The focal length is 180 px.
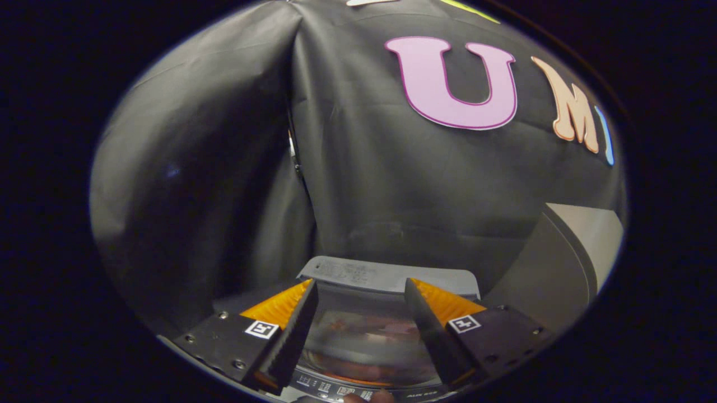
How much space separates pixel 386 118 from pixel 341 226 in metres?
0.344

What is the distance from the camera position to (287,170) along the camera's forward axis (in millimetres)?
427

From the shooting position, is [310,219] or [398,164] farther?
[310,219]

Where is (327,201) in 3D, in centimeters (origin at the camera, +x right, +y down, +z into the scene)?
(-9.4, -2.1, 47.5)

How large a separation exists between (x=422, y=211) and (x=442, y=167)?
0.447 ft

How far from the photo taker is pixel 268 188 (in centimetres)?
38.1

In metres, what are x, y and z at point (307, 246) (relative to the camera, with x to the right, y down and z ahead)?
(-0.163, 0.126, 0.507)

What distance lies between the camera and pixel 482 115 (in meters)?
0.270

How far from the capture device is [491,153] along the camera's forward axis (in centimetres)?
31.9

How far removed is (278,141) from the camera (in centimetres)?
36.7

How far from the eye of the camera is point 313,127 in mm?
371

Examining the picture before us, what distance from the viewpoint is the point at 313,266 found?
0.367 metres

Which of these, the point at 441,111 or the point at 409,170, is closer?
the point at 441,111

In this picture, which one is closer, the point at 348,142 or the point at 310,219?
the point at 348,142

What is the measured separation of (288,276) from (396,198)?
0.367m

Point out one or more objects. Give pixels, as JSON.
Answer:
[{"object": "washing machine lid", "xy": [370, 330]}]

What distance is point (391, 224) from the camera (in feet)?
1.596

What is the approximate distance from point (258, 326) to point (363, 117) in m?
0.416
